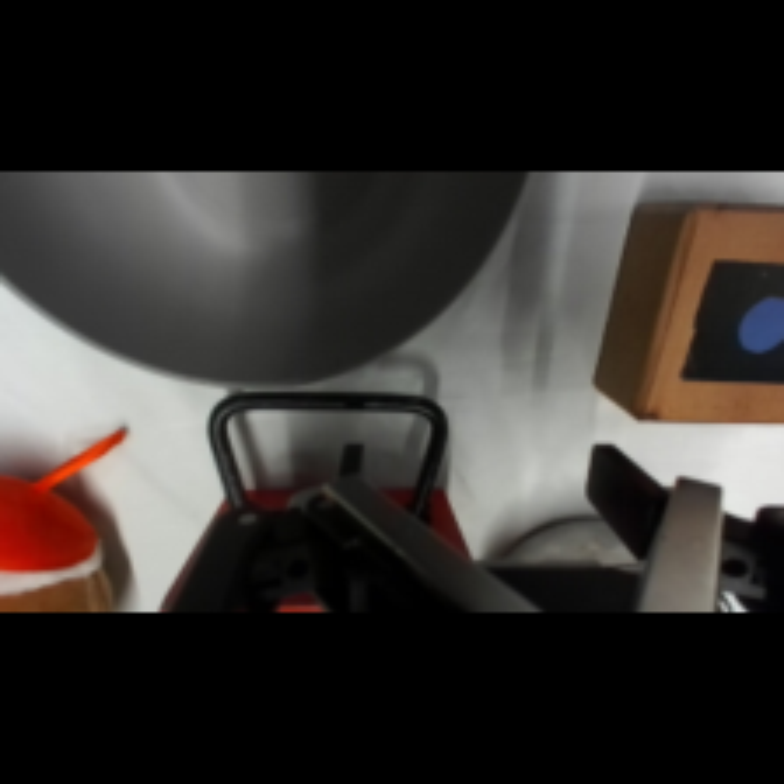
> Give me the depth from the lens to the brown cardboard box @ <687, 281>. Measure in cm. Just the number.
16.5
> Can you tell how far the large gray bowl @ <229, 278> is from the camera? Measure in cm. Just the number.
17.6
